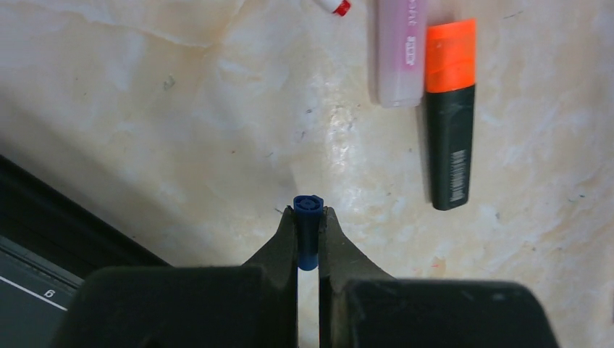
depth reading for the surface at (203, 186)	15.7cm
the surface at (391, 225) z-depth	19.7cm
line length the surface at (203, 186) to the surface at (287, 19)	9.0cm
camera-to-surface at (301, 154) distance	16.6cm
